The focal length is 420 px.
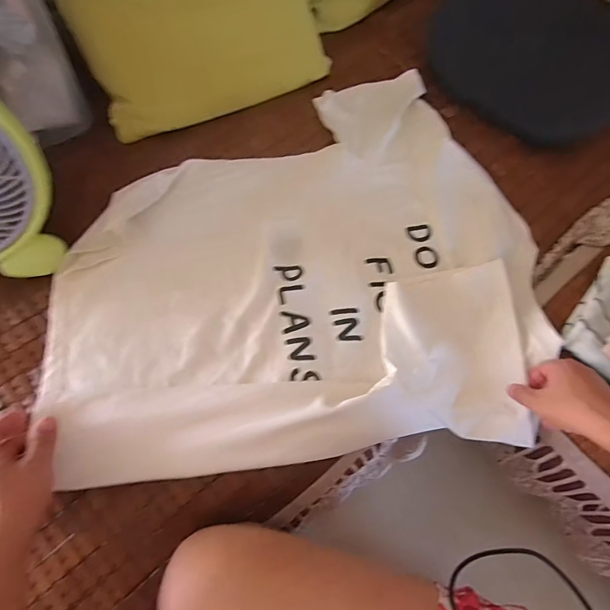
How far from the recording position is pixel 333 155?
0.65 metres

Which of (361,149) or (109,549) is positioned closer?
(109,549)

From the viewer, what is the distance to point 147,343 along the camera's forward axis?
538mm

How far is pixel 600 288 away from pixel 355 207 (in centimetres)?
35.5

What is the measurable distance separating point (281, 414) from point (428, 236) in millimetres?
337

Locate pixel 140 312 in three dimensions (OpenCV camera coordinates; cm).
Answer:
(-21.0, 1.2, 55.4)

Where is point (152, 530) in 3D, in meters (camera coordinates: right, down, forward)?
(-0.164, 0.245, 0.444)

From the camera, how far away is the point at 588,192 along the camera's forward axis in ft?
2.29

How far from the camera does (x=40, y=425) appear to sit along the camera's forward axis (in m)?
0.44

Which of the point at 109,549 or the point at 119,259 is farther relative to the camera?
the point at 119,259

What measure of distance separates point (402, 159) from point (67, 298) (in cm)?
51.0

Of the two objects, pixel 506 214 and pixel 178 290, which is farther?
pixel 506 214

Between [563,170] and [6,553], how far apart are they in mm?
882

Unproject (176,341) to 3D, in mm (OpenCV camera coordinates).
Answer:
(-161, 48, 539)

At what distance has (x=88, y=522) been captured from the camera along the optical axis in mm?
456

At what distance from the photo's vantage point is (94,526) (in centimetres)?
45.4

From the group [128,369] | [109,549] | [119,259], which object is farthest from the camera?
[119,259]

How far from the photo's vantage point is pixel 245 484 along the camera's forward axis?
0.47 meters

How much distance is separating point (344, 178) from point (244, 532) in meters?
0.49

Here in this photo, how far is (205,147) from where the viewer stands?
2.266 ft

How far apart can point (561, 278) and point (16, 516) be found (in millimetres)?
733

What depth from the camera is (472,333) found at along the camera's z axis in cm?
56.7

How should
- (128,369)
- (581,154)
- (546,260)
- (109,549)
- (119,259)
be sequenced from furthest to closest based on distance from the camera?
(581,154)
(546,260)
(119,259)
(128,369)
(109,549)
